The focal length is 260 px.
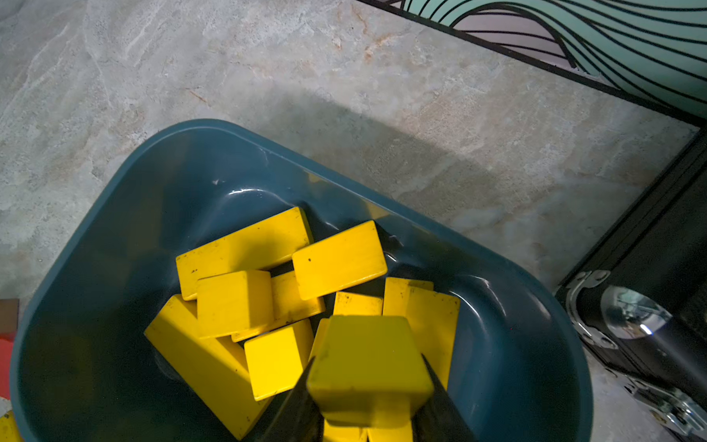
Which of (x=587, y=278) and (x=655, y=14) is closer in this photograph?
(x=587, y=278)

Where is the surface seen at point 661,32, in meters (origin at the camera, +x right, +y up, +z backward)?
(0.203, 0.116, -0.168)

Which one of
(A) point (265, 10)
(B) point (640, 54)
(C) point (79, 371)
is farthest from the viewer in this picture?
(A) point (265, 10)

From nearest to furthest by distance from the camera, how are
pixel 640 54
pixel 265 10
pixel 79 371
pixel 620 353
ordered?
pixel 620 353, pixel 79 371, pixel 640 54, pixel 265 10

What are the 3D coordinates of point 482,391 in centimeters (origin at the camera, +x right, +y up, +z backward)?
(7.7, -9.5, -15.6)

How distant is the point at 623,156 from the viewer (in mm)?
183

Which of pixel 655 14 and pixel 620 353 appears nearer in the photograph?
pixel 620 353

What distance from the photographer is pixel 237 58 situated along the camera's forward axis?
0.227 metres

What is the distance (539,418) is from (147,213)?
0.232m

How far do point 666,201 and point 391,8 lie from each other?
231 mm

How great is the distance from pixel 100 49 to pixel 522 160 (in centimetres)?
37.0

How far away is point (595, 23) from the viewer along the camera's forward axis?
18.1 centimetres

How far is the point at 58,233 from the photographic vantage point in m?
0.205

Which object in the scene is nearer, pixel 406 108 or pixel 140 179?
pixel 140 179

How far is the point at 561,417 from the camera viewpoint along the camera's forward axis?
11.0 centimetres

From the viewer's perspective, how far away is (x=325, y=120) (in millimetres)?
208

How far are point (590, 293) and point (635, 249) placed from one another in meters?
0.030

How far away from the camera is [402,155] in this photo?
19.7 cm

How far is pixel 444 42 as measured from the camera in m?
0.216

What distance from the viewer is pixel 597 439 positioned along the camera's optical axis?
0.150 metres

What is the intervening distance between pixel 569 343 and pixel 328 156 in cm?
17.0

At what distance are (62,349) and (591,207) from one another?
12.90 inches

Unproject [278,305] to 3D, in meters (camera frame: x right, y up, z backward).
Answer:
(-0.047, -0.049, -0.165)
